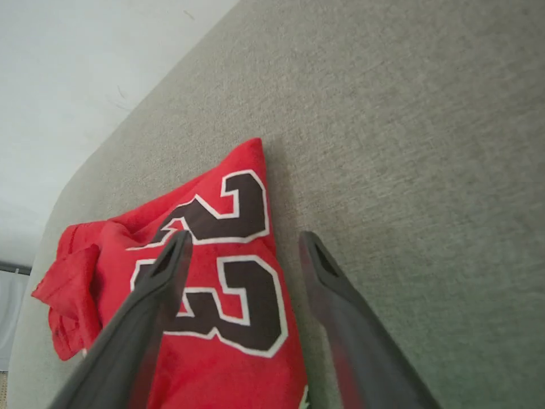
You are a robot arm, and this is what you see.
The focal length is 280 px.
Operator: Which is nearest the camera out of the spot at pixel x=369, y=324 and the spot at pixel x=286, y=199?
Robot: spot at pixel x=369, y=324
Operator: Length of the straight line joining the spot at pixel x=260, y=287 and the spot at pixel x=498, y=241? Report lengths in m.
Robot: 0.095
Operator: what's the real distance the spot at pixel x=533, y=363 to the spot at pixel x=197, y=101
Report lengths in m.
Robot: 0.298
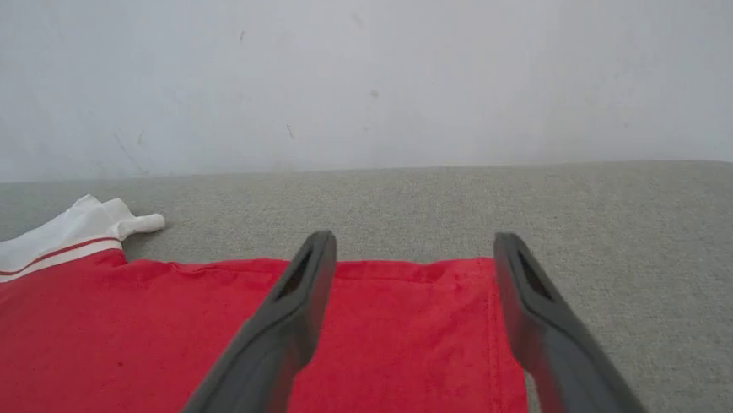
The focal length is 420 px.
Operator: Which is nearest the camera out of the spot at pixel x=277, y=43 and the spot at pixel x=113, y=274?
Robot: spot at pixel x=113, y=274
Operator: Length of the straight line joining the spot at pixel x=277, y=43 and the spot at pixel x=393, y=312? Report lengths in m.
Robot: 0.390
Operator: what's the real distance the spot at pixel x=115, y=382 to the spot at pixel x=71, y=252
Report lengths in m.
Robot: 0.151
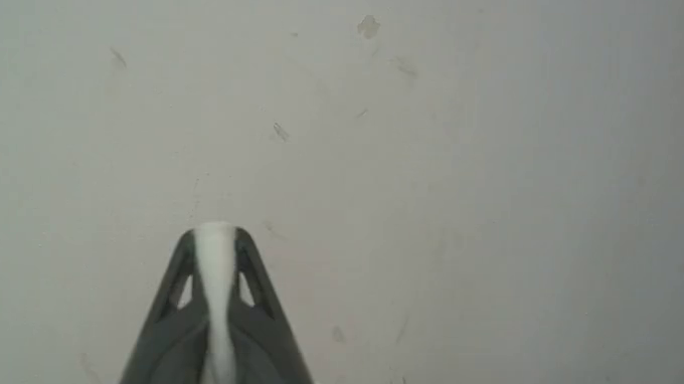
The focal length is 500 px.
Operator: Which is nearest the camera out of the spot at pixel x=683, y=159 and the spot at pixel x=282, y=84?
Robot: spot at pixel x=282, y=84
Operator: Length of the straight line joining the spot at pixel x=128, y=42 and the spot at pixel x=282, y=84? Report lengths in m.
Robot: 0.109
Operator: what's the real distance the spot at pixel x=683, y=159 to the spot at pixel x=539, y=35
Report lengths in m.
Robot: 0.206
